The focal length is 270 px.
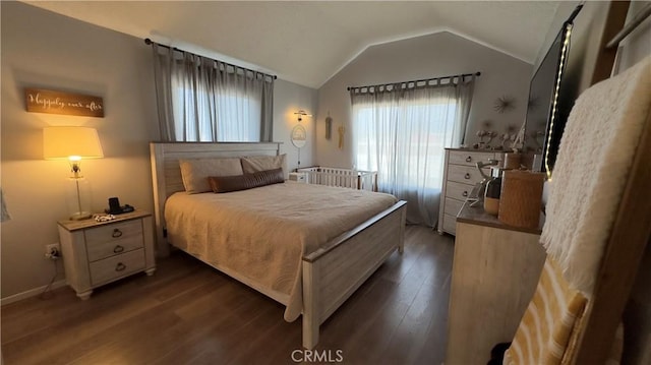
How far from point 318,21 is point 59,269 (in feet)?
12.2

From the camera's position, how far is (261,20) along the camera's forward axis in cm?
300

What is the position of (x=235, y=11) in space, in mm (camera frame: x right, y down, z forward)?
(-932, -1770, 2766)

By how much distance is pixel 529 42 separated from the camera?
270cm

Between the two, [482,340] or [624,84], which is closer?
[624,84]

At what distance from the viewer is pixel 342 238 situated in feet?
6.39

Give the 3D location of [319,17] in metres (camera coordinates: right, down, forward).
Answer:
(-0.07, -2.02, 3.27)

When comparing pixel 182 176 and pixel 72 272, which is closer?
pixel 72 272

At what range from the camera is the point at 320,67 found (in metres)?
4.39

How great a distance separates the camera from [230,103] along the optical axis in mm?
3523

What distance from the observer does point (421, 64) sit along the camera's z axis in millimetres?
3920

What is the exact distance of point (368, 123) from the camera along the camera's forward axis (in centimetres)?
450

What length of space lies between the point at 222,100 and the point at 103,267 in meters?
2.20

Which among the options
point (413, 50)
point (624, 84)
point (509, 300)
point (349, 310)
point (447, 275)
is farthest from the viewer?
point (413, 50)

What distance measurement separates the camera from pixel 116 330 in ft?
5.90

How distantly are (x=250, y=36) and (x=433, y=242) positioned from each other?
3387mm

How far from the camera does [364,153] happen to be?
4648 millimetres

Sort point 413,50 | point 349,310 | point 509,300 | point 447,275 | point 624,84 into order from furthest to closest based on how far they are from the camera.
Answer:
point 413,50
point 447,275
point 349,310
point 509,300
point 624,84

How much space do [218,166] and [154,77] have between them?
1099 millimetres

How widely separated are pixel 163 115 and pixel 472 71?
3.86 metres

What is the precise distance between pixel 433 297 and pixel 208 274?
2071 millimetres

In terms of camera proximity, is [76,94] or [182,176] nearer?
[76,94]

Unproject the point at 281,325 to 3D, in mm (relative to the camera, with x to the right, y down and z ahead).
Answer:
(-312, 1010, 1881)
